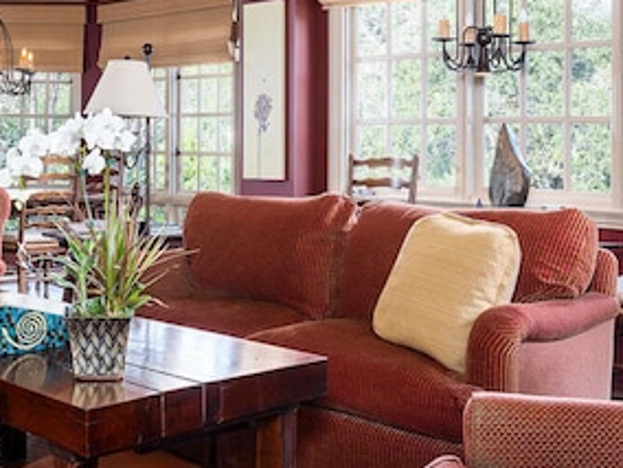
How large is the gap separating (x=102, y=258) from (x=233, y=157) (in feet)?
16.7

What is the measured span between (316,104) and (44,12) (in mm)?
3456

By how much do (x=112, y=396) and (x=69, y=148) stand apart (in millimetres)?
559

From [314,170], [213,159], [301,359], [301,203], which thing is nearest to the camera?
[301,359]

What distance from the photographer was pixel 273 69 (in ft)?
20.7

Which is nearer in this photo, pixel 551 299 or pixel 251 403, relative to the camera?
pixel 251 403

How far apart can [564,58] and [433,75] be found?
830 millimetres

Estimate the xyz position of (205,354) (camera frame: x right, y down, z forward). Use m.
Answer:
(-0.27, 0.30, 2.58)

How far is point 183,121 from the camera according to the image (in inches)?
322

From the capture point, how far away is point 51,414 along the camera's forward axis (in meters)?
2.05

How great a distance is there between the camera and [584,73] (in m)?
5.51

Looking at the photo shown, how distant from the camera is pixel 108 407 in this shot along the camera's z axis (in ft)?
6.59

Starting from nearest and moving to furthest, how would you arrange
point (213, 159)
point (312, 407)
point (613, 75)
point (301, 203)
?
point (312, 407) < point (301, 203) < point (613, 75) < point (213, 159)

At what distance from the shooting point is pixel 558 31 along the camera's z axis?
5.60 m

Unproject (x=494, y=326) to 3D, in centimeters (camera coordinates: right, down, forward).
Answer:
(48, 25, 283)

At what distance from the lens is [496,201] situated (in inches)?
193

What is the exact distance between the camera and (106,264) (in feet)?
7.43

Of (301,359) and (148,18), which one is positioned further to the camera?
(148,18)

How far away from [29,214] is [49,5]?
310 cm

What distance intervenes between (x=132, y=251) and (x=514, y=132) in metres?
3.86

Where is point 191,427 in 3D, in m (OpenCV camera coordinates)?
(-0.26, 0.42, 2.19)

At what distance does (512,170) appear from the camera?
4801mm

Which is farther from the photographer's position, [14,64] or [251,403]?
[14,64]
